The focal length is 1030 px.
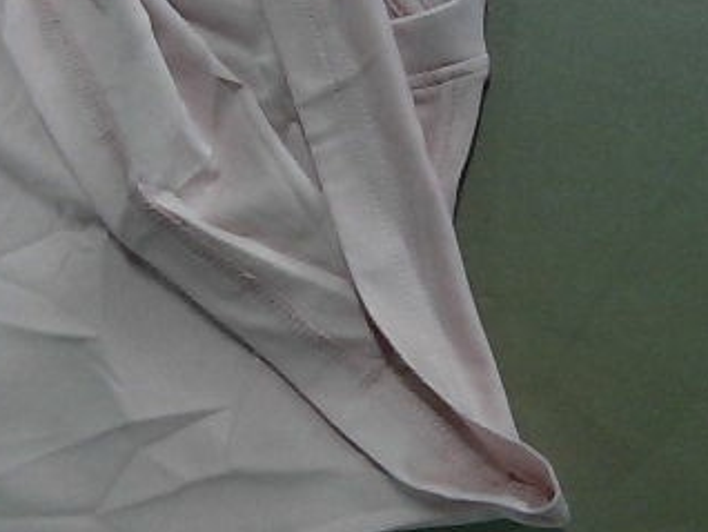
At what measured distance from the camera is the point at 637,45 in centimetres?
27.2

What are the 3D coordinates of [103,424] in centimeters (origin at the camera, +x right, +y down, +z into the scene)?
(-7.8, 4.9, 32.4)

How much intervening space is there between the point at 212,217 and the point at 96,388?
67 mm

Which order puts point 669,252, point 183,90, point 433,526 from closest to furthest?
point 669,252, point 433,526, point 183,90

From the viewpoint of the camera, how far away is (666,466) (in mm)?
275

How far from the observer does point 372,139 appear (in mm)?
294

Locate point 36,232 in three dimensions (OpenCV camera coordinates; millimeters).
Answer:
(-102, -11, 331)

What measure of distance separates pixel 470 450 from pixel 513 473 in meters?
0.01

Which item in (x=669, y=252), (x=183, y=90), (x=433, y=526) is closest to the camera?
(x=669, y=252)

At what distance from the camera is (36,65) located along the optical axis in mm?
329

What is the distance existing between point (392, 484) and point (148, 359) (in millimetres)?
85

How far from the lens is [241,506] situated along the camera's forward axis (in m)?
0.31

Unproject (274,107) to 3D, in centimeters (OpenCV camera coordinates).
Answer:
(-2.4, -4.7, 30.6)

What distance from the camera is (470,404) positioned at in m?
0.29

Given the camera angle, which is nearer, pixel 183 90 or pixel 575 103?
pixel 575 103

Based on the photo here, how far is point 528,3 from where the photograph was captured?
0.923 ft

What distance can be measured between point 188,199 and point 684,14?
0.499 feet

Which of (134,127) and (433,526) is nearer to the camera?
(433,526)

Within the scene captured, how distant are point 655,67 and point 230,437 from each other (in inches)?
6.37

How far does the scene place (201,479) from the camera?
12.36 inches

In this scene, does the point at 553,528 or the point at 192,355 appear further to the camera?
the point at 192,355

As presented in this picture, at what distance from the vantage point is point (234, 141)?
30.9 centimetres

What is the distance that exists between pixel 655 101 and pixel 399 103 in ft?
0.23
